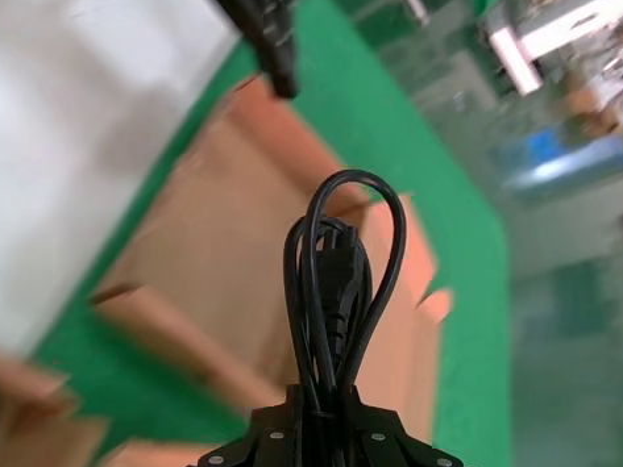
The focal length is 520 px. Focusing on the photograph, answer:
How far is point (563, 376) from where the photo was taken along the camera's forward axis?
2.957 m

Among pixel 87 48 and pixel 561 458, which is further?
pixel 561 458

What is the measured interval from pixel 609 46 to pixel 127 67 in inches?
216.03

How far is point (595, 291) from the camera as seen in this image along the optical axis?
389.9 centimetres

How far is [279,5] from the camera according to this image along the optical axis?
14.53 inches

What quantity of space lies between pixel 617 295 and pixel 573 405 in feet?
5.616

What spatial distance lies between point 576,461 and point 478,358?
254.0 centimetres

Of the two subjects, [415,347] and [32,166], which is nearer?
[32,166]

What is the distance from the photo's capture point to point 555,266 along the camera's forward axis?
11.607 ft

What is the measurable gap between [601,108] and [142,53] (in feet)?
19.377

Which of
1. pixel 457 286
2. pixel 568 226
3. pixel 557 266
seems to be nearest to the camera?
pixel 457 286

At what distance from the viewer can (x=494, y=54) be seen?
444.8cm

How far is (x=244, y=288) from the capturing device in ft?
1.444

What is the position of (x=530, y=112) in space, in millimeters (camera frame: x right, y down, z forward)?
(1957, -1086, 4586)

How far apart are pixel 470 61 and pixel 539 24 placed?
1.994 ft

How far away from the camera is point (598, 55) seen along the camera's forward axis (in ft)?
15.976

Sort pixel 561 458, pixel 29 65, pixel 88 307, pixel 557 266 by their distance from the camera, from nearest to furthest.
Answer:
pixel 88 307
pixel 29 65
pixel 561 458
pixel 557 266

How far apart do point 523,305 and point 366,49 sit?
100.64 inches

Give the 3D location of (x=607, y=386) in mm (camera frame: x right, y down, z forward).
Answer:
(1930, 995, 3371)

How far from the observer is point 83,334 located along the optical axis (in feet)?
1.072

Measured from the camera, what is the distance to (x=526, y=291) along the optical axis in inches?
119.86

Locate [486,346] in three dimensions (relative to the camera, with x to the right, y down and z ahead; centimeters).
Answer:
(24.7, 15.9, 73.1)

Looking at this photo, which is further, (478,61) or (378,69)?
(478,61)
